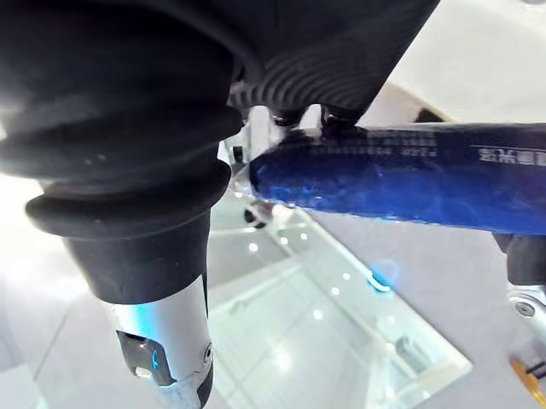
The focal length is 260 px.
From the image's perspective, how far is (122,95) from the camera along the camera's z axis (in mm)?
38

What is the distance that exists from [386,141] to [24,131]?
0.084 m

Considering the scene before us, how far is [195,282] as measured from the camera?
7.1 cm

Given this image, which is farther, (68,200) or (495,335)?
(495,335)

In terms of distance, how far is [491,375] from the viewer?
0.536 m

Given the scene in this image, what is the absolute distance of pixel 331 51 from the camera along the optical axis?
5.7 cm

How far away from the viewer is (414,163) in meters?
0.074

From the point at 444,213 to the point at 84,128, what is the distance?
9.0 centimetres

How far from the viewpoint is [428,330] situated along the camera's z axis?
0.579m

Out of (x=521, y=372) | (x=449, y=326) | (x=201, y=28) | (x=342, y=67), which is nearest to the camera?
(x=201, y=28)

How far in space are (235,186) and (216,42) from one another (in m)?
0.060

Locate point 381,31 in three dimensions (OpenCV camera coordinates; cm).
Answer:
(2.4, -3.8, 5.3)

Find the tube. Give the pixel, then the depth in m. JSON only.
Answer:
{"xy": [402, 180], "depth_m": 0.074}

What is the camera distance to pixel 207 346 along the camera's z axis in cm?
8.4

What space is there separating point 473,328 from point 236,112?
27.97 inches

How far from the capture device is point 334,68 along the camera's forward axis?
2.43 inches

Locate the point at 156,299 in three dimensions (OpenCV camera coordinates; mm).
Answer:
(-27, 21, 65)

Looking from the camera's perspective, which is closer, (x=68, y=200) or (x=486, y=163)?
(x=68, y=200)
